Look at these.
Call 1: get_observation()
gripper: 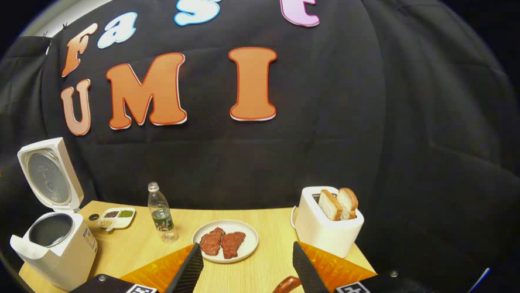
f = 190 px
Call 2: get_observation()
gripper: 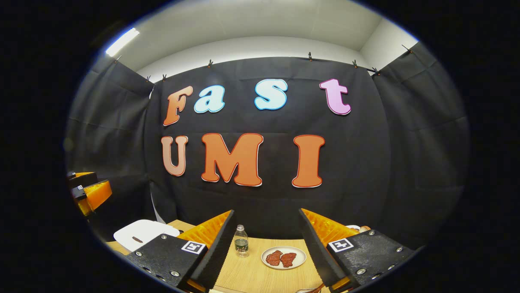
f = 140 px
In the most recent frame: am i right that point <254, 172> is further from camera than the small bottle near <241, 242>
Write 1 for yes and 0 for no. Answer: 1
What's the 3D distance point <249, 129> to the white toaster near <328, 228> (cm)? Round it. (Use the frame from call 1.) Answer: roughly 44 cm
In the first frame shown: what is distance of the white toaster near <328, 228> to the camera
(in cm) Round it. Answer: roughly 36 cm
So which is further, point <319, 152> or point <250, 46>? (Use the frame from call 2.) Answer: point <250, 46>
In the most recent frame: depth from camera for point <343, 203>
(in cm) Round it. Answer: roughly 59 cm
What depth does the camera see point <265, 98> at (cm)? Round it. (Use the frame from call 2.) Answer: roughly 70 cm
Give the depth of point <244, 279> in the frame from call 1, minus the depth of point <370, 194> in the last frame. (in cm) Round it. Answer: -21 cm
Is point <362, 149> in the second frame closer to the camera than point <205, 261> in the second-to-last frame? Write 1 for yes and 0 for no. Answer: 0
